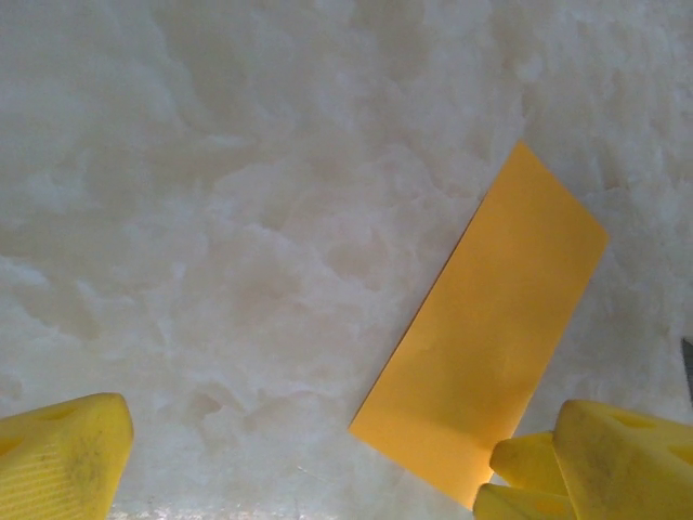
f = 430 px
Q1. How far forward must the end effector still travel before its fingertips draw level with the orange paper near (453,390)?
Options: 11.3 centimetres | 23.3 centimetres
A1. 11.3 centimetres

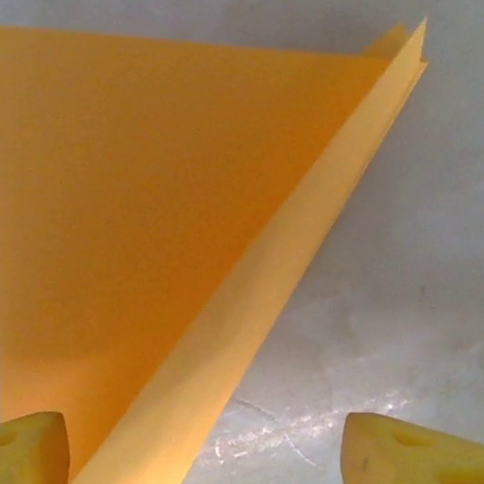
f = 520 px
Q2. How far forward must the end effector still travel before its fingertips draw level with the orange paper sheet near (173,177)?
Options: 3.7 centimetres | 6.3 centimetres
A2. 3.7 centimetres

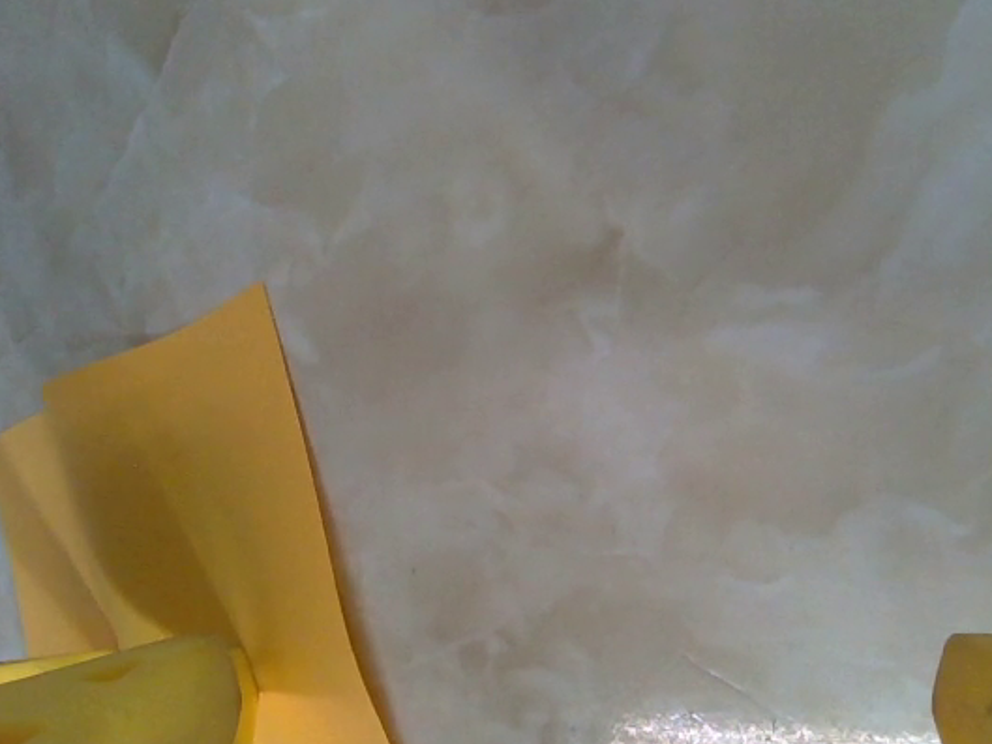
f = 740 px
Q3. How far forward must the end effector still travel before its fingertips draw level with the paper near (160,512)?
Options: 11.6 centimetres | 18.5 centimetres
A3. 11.6 centimetres

